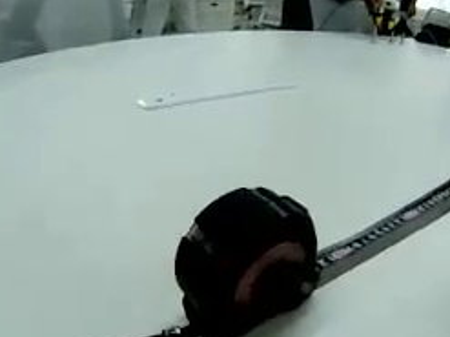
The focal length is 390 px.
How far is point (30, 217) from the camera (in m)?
0.315
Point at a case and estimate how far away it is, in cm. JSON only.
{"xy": [245, 263], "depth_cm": 19.6}
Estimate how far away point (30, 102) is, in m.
0.568
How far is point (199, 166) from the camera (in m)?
0.420
